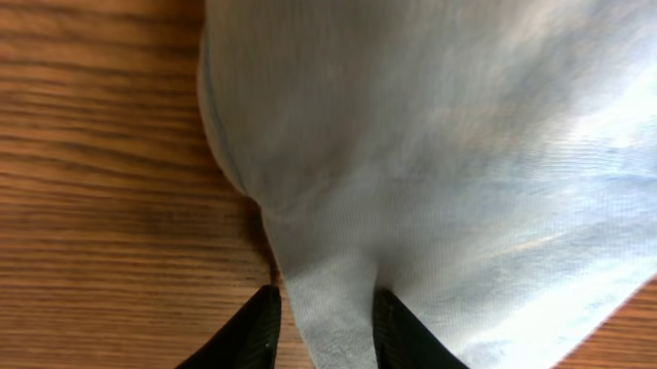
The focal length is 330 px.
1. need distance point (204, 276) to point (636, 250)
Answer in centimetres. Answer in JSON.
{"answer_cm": 12.3}
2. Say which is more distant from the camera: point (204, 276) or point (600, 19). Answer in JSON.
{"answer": "point (204, 276)"}
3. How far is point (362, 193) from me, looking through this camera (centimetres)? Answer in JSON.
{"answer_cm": 8.5}
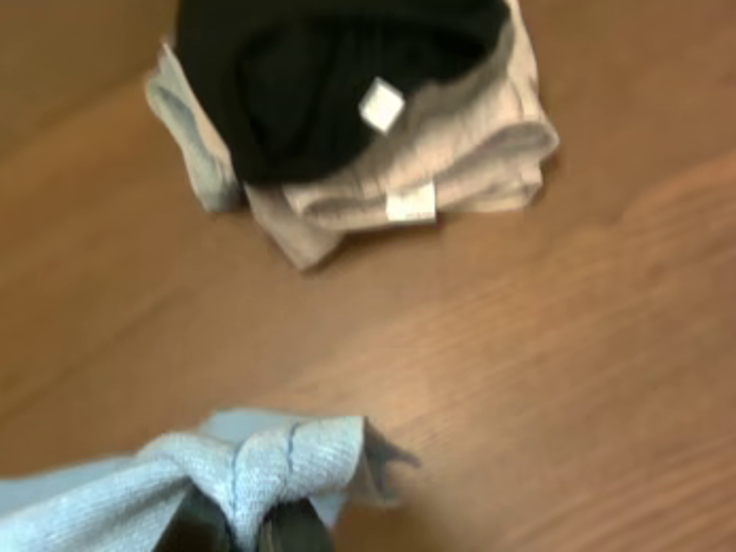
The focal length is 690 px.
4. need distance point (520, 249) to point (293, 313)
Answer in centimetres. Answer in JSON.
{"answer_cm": 18.7}
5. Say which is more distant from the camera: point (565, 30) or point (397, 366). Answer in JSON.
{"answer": "point (565, 30)"}
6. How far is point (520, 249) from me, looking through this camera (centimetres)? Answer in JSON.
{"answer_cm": 56.8}
